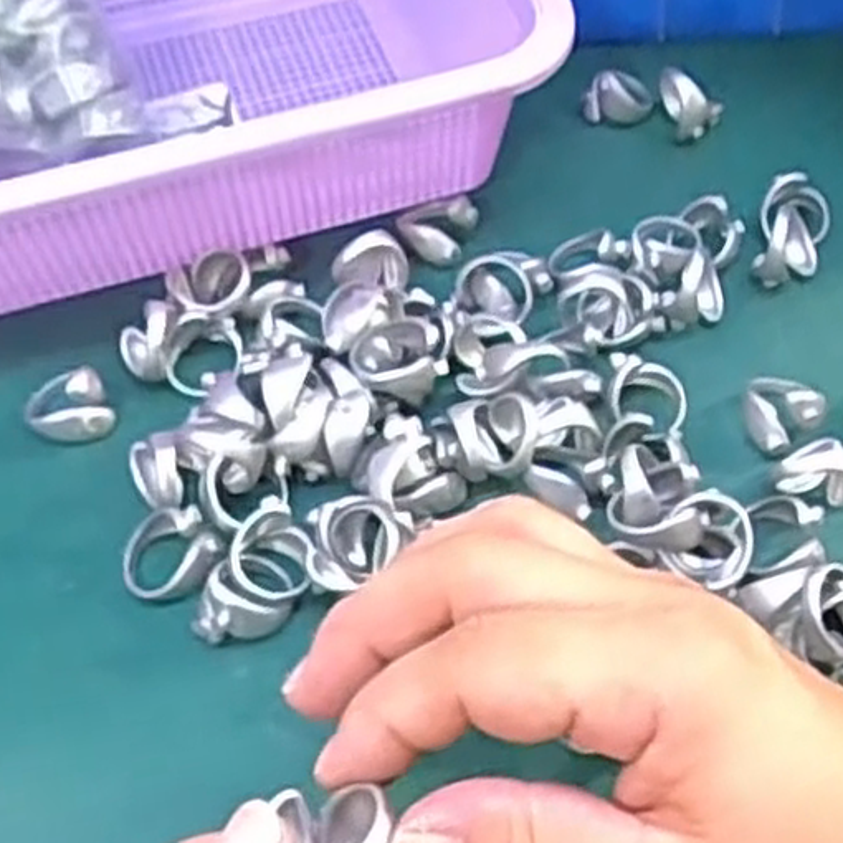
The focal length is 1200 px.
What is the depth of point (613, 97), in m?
0.441
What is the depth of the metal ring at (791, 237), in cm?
40.3
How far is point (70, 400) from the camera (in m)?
0.352
